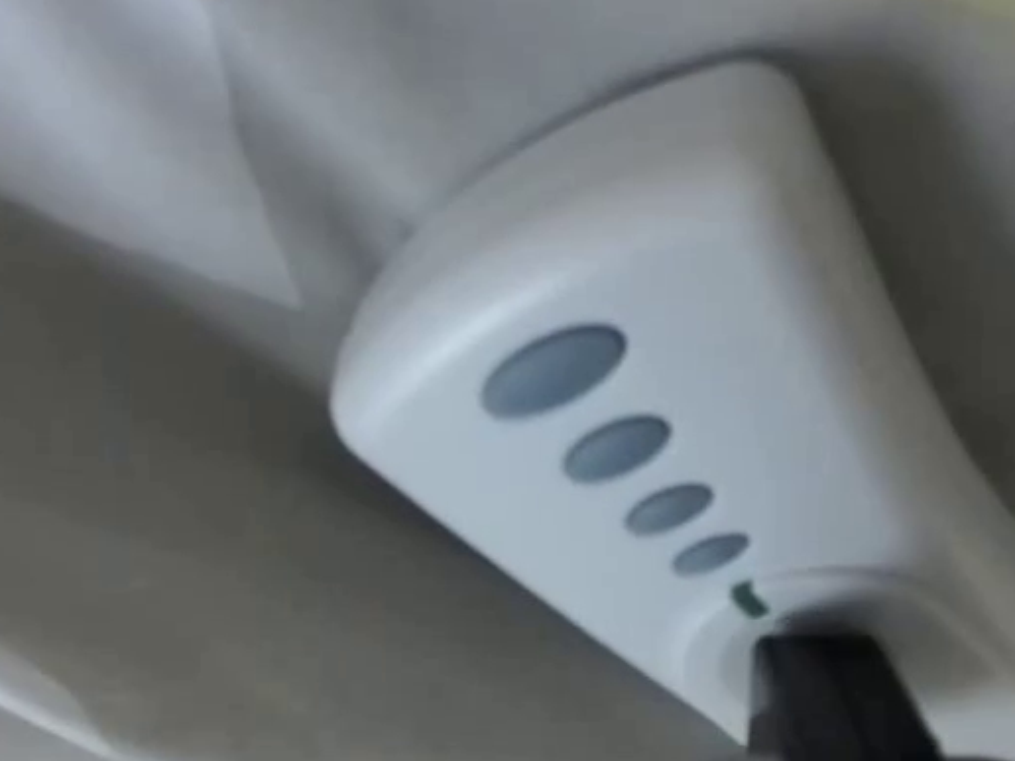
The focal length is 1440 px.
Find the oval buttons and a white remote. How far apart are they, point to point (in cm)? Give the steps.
Oval buttons: pixel (616, 447), depth ≈ 15.5 cm
White remote: pixel (795, 433), depth ≈ 15.3 cm
Offset in the image plane ≈ 1.9 cm
Depth offset = 15.5 - 15.3 = 0.2 cm
Distance = sqrt(offset in the image plane^2 + depth offset^2) = sqrt(1.9^2 + 0.2^2) = 1.9 cm
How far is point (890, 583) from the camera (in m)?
0.166
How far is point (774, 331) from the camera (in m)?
0.147
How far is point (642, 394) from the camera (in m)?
0.151
